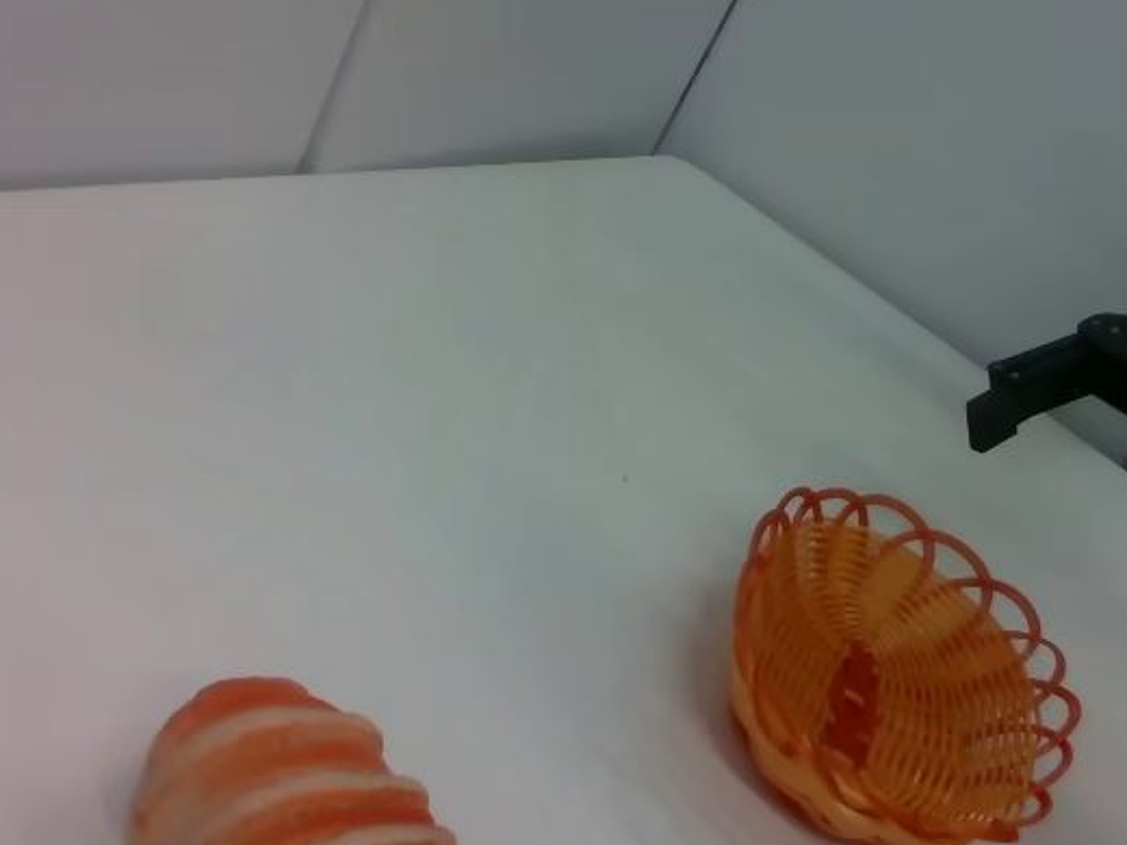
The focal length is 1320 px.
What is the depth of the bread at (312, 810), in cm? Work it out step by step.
Physical size ≈ 6.5 cm
Edges: (128, 810), (430, 810)
Size in the image = 430 − 128 = 302 px
Depth = focal length × physical size ÷ size in the image = 1320 × 6.5 ÷ 302 = 28.4 cm
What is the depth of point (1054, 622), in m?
0.64
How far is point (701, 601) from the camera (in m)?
0.50
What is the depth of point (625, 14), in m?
0.81
